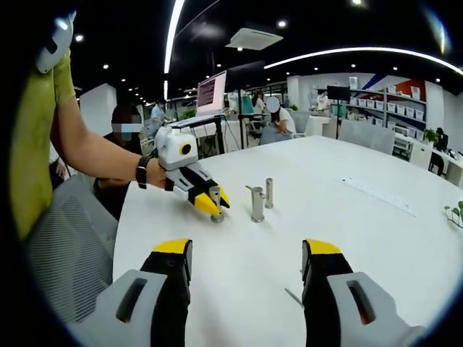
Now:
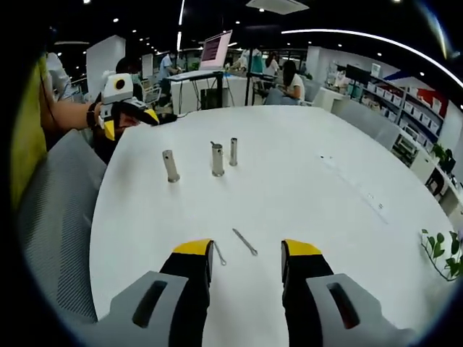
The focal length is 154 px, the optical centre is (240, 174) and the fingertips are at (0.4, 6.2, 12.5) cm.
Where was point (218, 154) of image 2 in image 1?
[260, 198]
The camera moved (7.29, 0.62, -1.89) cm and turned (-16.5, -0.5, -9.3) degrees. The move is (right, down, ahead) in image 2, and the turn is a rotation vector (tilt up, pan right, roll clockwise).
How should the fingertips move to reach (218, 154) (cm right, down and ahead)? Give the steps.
Match in image 1: (260, 198)
Lens distortion: small
With the camera's turn undone = (260, 198) rotated by (16.5, 0.5, 9.3) degrees = (261, 157)
Disparity in x = 261 - 218 = 43 px
Pixels from centre = 261 - 240 = 21 px
Depth = (focal length · move right - pixels from centre · move ahead) / disparity = (154 · 7.29 - 21 · (-1.89)) / 43 = (1122.66 - (-39.69)) / 43 = 1162.35 / 43 = 27.0 cm
Right of the camera ≈ -3.9 cm
Down from the camera ≈ -3.7 cm
Offset = (right, down, depth) - fingertips = (-3.9, -3.7, 27.0) - (0.4, 6.2, 12.5) = (-4.3, -9.9, 14.5) cm
Between the fingers? no
